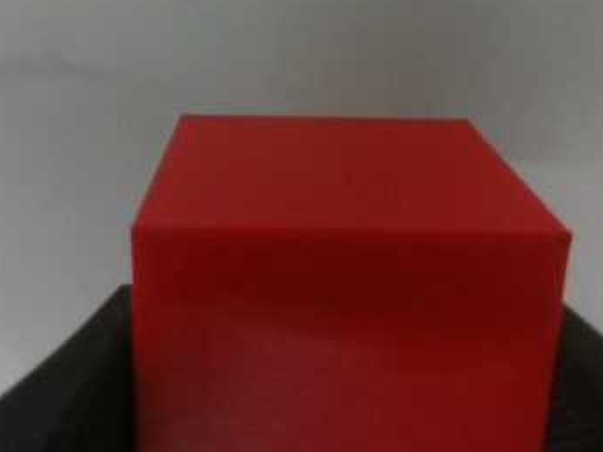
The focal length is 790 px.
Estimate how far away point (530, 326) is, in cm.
10.1
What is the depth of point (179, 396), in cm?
9.7
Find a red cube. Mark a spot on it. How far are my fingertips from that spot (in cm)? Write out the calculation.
Where the fingertips would meet: pixel (330, 346), depth ≈ 11.9 cm
Red cube: pixel (349, 267), depth ≈ 9.5 cm
Ahead = object depth - fingertip depth = 9.5 - 11.9 = -2.4 cm
Right of the fingertips ≈ 0.1 cm
Down from the fingertips ≈ -1.6 cm
Straight-line distance = √(ahead² + right² + down²) = √((-2.4)² + 0.1² + (-1.6)²) = 2.9 cm
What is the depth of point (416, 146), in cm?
13.4
